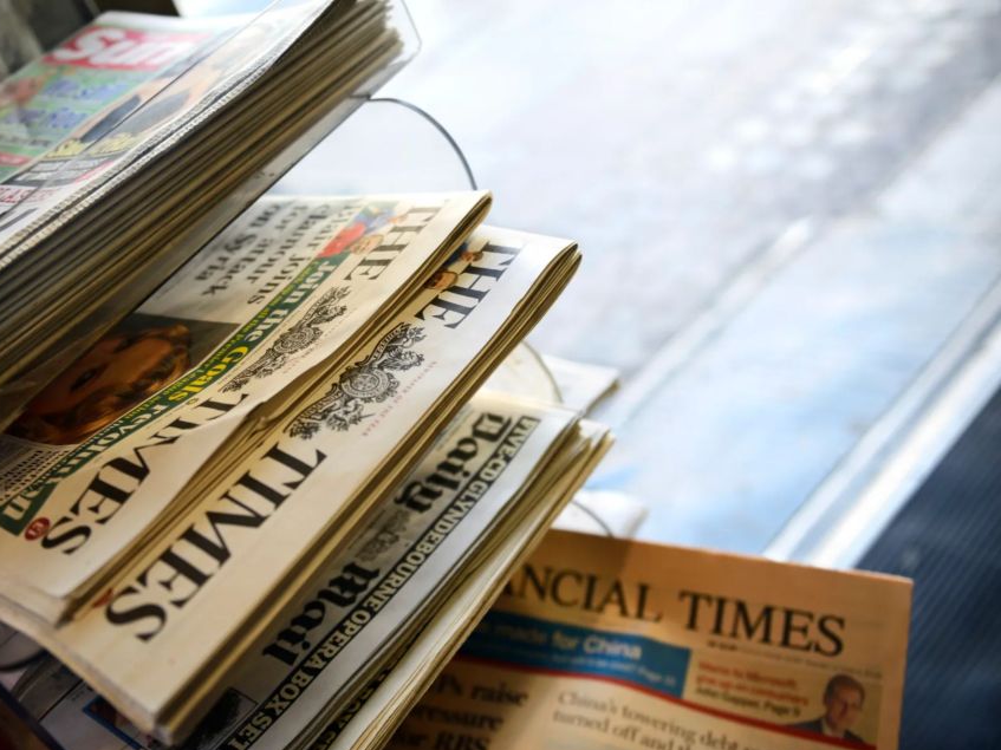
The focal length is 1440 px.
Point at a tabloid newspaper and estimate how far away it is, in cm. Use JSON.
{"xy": [287, 493], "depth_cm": 58.4}
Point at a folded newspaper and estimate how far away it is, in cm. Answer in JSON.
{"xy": [232, 438], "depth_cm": 59.3}
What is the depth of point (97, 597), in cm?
55.6
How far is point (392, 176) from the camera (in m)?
0.777
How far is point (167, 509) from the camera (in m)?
0.576
